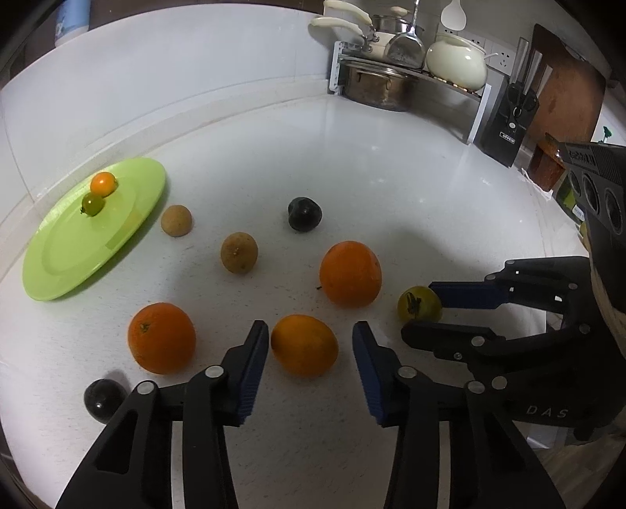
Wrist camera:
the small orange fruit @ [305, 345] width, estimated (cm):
2.9
